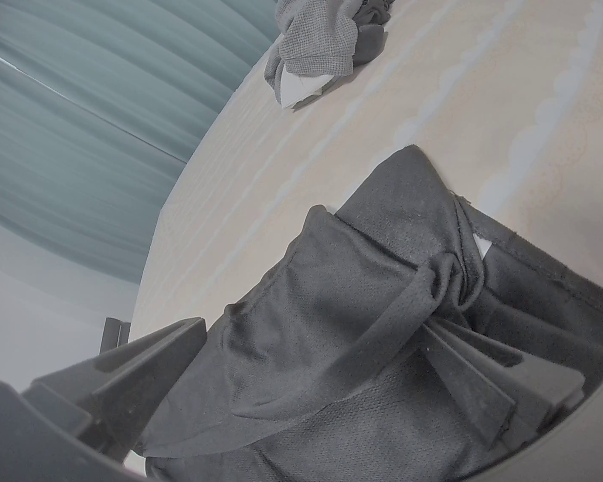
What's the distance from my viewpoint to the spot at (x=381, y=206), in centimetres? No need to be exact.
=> Roughly 12cm.
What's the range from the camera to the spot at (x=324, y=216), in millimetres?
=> Roughly 149mm.
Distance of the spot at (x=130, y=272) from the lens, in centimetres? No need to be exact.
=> Roughly 197cm.
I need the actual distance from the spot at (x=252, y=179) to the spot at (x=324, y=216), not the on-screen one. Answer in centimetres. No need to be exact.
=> Roughly 19cm.
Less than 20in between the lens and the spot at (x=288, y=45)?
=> Yes.
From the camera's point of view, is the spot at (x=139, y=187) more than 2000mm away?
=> No.
